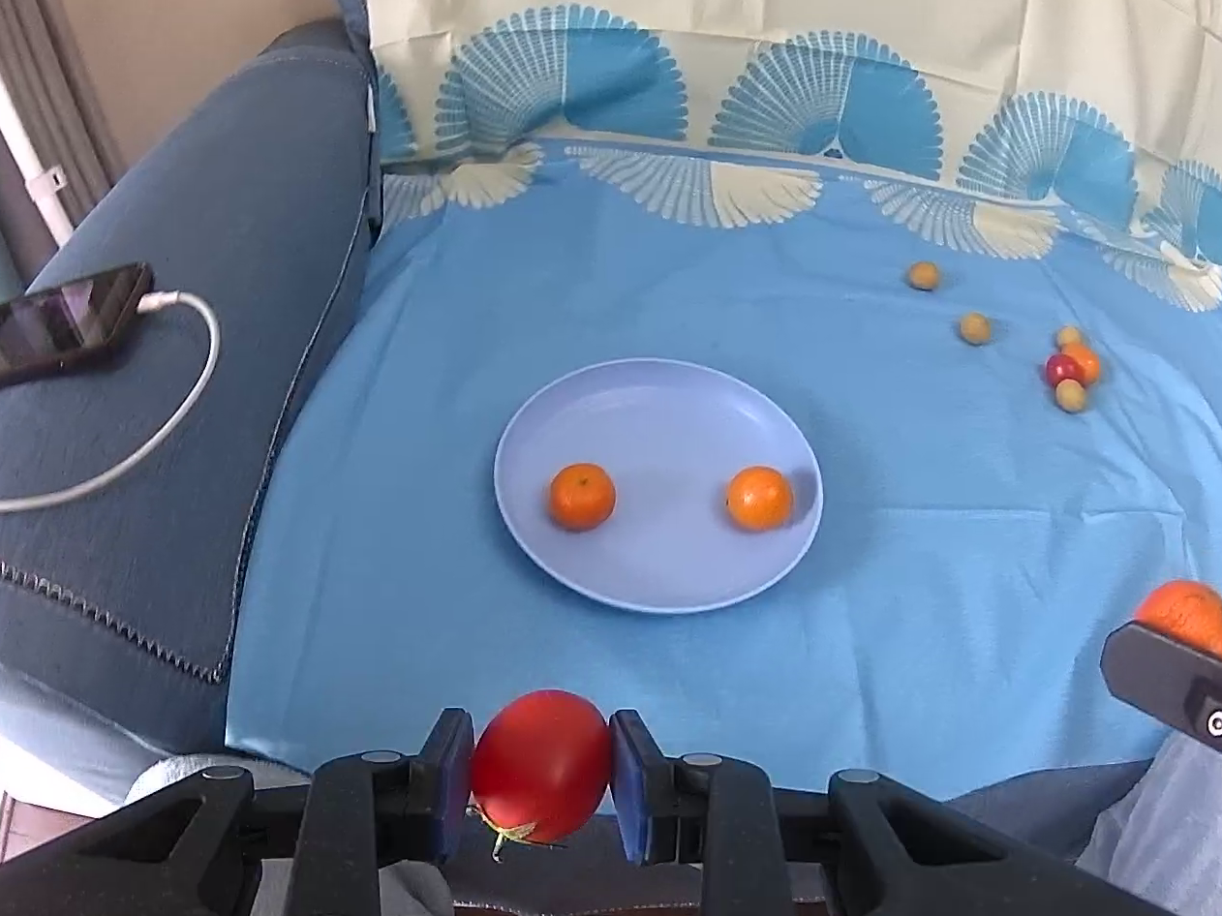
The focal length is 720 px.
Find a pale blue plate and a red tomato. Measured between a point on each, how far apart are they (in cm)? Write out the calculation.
Pale blue plate: at (662, 410), depth ≈ 46.6 cm
Red tomato: at (541, 768), depth ≈ 12.9 cm
Difference across the image ≈ 15.6 cm
Depth difference = 46.6 − 12.9 = 33.7 cm
Straight-line distance = √(difference across the image² + depth difference²) = √(15.6² + 33.7²) = 37.1 cm
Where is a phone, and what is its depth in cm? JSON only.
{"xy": [33, 332], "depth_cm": 30.7}
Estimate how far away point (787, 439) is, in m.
0.44
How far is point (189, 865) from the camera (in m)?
0.07
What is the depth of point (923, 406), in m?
0.48
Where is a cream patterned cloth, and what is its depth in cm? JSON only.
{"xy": [759, 51], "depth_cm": 57.1}
